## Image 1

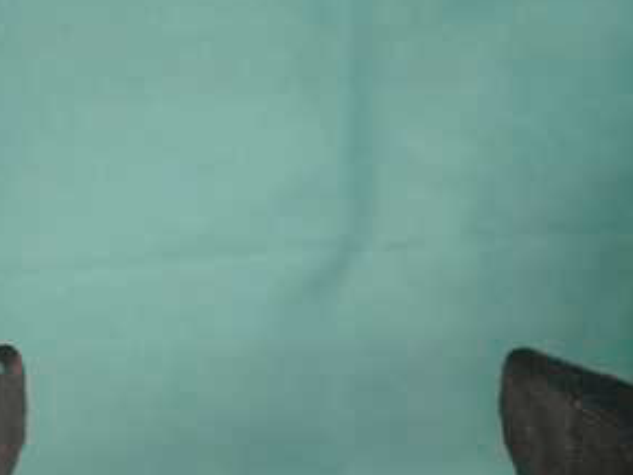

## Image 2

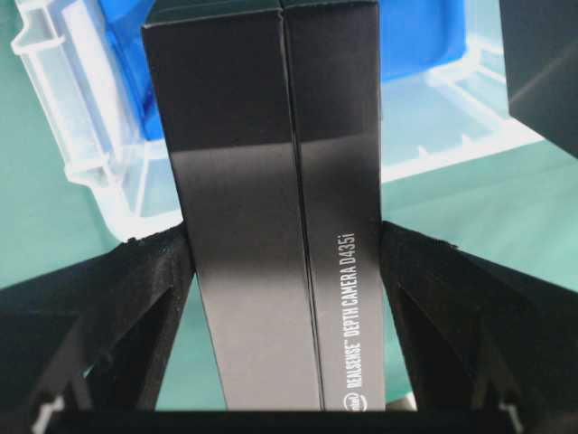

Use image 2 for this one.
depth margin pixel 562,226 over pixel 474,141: 25 centimeters.
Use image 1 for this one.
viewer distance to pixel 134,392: 47 centimeters.
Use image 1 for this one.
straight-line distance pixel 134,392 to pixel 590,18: 19 centimeters.
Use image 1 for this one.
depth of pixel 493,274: 46 centimeters.
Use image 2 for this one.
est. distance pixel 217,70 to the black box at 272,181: 3 centimeters.
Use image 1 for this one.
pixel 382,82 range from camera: 43 centimeters.
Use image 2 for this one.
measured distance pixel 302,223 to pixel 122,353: 5 centimeters.
